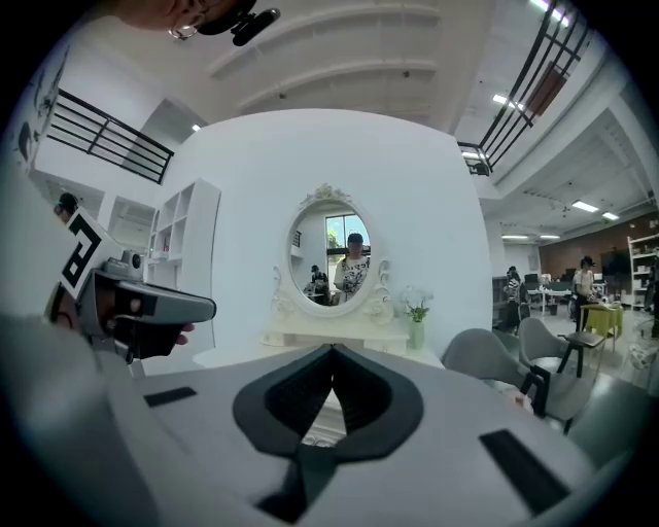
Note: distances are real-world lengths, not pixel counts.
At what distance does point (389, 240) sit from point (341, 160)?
589 mm

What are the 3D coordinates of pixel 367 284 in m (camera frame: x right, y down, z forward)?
(0.166, 0.092, 0.725)

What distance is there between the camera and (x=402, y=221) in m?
0.748

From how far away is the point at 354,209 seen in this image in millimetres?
774

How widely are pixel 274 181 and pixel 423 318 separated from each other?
3.902 ft

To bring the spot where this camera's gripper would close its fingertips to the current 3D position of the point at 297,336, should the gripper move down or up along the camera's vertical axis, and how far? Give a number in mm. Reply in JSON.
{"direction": "down", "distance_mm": 292}

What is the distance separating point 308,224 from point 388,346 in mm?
746

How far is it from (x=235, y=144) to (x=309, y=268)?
149.5 cm

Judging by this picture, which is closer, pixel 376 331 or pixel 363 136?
pixel 376 331

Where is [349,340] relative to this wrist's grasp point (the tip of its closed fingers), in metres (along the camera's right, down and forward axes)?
(0.084, 0.275, 0.534)

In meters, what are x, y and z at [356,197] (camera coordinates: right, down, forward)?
(0.136, -0.376, 0.812)

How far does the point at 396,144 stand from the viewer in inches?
31.33

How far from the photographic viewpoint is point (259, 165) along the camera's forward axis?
1.026 meters

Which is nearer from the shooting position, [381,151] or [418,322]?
[418,322]

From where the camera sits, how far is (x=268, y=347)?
2.368 ft

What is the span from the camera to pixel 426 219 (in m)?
0.721

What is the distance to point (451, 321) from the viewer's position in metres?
0.646

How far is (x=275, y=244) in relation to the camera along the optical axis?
905 millimetres

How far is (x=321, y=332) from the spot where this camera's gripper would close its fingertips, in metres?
0.641

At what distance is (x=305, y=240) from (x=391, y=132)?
3.044 ft

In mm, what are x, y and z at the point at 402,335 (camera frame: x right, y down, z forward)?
(291, 291, 586)

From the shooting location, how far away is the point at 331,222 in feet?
2.799

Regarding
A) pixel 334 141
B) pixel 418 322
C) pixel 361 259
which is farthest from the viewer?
pixel 334 141

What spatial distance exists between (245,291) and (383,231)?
0.919 meters

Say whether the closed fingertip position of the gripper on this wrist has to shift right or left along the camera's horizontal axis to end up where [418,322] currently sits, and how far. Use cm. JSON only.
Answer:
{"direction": "right", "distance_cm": 38.4}

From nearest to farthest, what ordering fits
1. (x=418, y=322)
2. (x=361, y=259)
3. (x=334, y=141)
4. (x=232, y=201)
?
(x=418, y=322), (x=361, y=259), (x=334, y=141), (x=232, y=201)

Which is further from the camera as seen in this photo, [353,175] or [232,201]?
[232,201]
